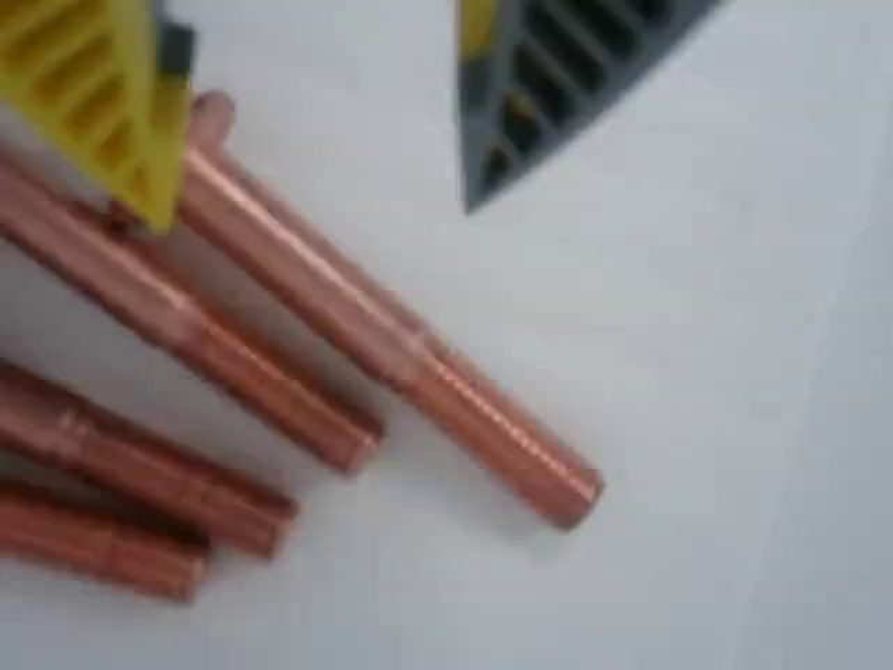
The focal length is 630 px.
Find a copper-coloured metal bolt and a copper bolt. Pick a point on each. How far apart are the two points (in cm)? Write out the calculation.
Copper-coloured metal bolt: at (45, 529), depth: about 15.8 cm
Copper bolt: at (228, 205), depth: about 14.8 cm
Difference across the image: about 9.2 cm
Depth difference = 15.8 - 14.8 = 1.0 cm
Total distance = sqrt(difference across the image^2 + depth difference^2) = sqrt(9.2^2 + 1.0^2) = 9.3 cm
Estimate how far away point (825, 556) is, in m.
0.166
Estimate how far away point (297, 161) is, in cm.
16.8
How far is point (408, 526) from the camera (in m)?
0.172
